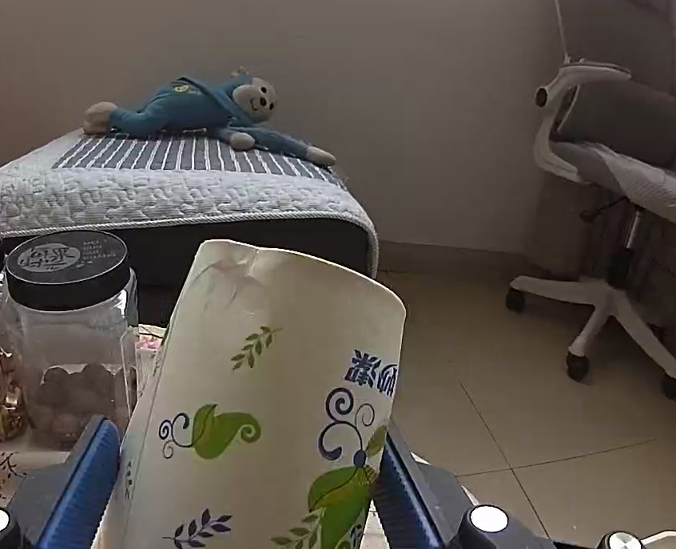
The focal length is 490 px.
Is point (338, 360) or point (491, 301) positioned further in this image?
point (491, 301)

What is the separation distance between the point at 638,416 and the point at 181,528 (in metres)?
1.18

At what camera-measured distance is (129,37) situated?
99.4cm

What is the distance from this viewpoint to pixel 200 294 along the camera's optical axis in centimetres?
9.6

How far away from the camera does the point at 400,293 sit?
4.280 ft

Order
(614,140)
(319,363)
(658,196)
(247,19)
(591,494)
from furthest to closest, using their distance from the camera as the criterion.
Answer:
(614,140) > (247,19) > (658,196) > (591,494) > (319,363)

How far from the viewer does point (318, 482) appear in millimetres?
82

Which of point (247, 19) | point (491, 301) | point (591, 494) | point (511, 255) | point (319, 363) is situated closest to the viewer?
point (319, 363)

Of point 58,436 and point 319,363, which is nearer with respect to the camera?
point 319,363

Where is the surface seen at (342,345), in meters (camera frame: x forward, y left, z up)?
(0.091, -0.001, -0.013)

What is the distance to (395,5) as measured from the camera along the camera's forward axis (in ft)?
3.65

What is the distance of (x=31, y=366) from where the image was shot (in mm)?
298

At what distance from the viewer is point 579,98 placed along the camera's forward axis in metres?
1.08

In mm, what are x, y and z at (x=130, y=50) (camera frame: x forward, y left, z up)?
(1009, 465, 543)

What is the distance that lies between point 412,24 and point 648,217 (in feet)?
3.04

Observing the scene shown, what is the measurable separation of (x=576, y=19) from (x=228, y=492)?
1.39m

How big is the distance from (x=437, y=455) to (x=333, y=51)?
3.053 ft

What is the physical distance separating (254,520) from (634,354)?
1.44 m

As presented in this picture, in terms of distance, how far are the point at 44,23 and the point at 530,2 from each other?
50.34 inches

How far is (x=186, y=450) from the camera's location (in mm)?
83

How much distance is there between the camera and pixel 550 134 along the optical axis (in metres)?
1.18

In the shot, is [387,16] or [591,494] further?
[387,16]

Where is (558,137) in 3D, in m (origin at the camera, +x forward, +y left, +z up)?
(1.166, -0.588, 0.355)
